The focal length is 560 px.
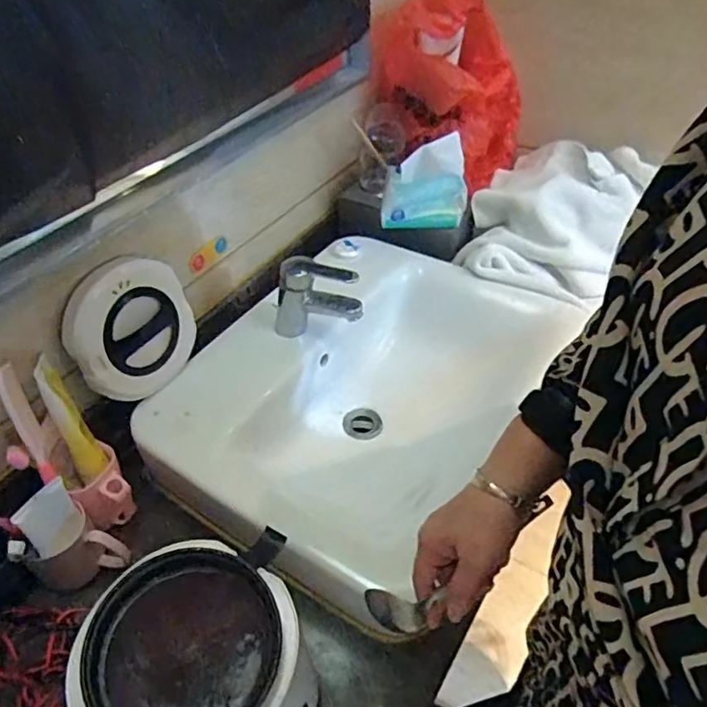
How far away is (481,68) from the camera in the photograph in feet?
3.254

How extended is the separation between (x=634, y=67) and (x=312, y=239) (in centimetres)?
56.4

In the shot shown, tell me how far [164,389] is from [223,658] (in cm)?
38.4

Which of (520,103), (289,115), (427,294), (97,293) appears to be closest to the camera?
(97,293)

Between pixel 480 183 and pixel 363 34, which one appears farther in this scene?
pixel 480 183

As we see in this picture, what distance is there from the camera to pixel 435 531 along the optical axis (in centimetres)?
46.5

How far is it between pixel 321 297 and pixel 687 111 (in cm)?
65.9

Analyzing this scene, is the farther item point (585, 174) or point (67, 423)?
point (585, 174)

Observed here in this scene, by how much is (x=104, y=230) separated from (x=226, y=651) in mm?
448

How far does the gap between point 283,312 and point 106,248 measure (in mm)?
260

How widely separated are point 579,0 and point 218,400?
793 mm

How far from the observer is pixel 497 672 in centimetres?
118.8

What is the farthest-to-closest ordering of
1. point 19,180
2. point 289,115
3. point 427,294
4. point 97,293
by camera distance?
point 427,294 > point 289,115 > point 97,293 > point 19,180

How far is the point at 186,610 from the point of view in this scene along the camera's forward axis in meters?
0.444

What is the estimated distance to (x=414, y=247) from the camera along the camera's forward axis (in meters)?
0.952

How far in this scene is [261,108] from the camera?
0.759 m

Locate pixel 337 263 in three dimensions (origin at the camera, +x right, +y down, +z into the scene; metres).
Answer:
(-0.029, -0.145, 0.924)

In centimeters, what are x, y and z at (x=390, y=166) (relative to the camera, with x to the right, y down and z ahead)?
(5.6, -30.5, 94.3)

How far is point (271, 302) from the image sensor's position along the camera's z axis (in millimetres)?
827

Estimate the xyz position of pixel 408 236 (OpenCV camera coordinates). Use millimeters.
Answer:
(87, -194, 957)

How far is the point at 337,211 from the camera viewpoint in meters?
1.028

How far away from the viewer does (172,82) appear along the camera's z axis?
0.580m

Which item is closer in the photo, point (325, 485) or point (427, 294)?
point (325, 485)
